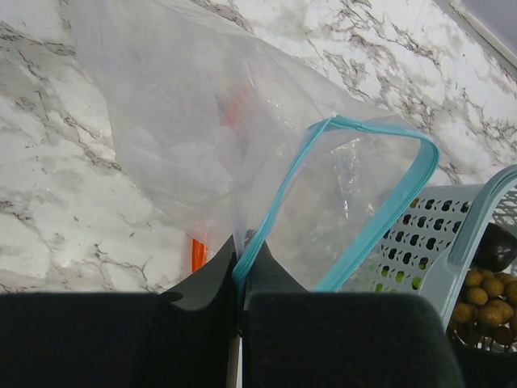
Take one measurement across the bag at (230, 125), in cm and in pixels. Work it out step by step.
Real size ≈ 23.8 cm
Edge pixels: (175, 223), (274, 47)
Apparent size = √((274 − 175)² + (223 − 47)²) = 202 px
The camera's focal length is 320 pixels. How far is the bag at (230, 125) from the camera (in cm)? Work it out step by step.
Depth = focal length × real size ÷ apparent size = 320 × 23.8 ÷ 202 = 37.7 cm
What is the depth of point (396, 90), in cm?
44.7
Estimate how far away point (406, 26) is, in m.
0.447
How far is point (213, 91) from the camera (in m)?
0.361
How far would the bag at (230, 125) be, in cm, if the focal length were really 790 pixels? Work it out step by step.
Depth = focal length × real size ÷ apparent size = 790 × 23.8 ÷ 202 = 93.1 cm
